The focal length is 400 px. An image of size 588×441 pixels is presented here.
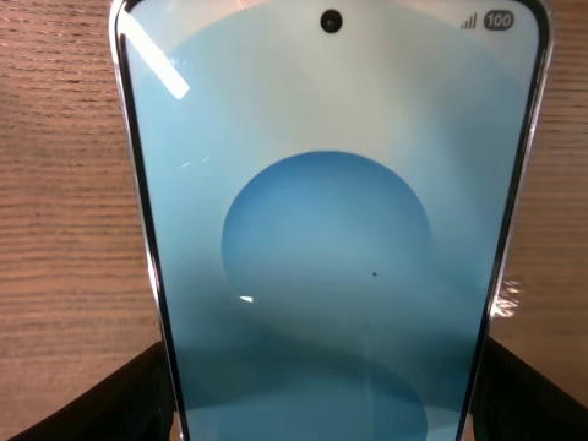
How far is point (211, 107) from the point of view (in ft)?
0.227

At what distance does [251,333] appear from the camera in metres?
0.084

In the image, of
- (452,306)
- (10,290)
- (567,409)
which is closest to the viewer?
(567,409)

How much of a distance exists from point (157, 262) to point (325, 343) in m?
0.038

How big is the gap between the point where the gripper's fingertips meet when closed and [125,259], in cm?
7.1

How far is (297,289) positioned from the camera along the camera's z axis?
0.262ft

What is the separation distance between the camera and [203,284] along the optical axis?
0.266 ft

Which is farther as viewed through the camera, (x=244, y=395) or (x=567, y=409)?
(x=244, y=395)

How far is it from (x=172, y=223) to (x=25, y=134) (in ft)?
0.227

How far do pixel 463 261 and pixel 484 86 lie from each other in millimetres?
32

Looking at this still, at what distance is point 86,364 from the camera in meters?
0.143

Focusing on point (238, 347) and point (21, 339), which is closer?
point (238, 347)

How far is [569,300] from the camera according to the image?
5.31 inches

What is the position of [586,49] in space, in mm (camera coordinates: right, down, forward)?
(82, -48, 106)

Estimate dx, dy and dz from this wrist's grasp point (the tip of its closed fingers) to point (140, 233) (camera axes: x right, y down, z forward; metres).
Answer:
(-0.052, -0.030, 0.031)

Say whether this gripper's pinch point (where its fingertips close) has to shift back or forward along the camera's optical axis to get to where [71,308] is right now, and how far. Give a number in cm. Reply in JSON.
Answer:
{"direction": "forward", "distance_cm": 4.0}

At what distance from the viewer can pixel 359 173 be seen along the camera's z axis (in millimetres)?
71

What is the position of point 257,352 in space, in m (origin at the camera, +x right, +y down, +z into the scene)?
(-0.008, 0.028, 0.086)

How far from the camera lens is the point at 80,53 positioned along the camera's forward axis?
0.354 feet

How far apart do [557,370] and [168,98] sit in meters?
0.166

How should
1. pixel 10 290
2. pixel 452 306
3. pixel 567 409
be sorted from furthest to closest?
pixel 10 290
pixel 452 306
pixel 567 409

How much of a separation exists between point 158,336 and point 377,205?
0.100 metres

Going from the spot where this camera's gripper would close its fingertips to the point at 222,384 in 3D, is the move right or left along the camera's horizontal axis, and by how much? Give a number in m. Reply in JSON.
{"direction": "left", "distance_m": 0.021}

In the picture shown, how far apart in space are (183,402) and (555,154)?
12.5 centimetres

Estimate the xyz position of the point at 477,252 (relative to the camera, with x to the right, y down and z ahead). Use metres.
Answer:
(0.035, 0.006, 0.075)

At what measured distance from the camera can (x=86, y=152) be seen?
0.117 metres
